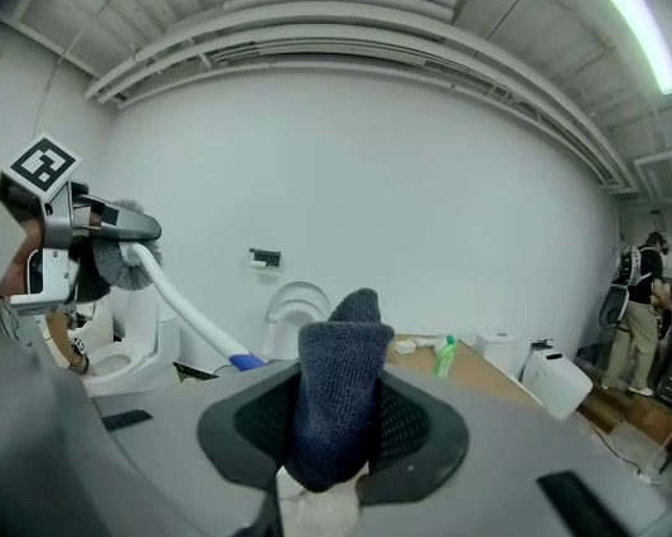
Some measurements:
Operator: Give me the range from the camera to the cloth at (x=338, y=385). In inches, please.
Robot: About 3.2 inches
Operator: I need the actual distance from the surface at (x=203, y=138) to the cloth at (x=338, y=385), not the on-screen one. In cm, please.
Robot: About 164.3 centimetres
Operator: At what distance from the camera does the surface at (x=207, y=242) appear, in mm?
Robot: About 1116 millimetres
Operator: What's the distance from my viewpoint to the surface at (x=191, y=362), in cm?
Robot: About 119.6 centimetres
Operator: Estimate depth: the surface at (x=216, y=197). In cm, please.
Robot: About 107.9 centimetres
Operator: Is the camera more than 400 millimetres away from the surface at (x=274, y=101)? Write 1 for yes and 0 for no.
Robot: 1
